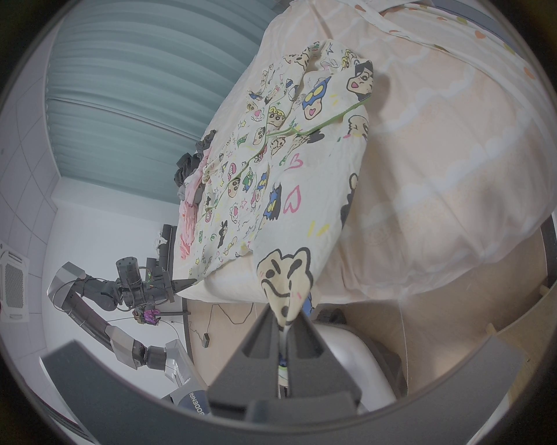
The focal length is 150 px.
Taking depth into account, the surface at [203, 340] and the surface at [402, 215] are 6.9 feet apart.
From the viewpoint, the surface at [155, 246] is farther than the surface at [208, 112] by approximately 2.7 feet.
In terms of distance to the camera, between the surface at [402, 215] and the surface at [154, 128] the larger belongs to the surface at [154, 128].
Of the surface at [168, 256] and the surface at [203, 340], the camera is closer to the surface at [203, 340].
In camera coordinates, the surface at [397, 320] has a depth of 1.1 feet.
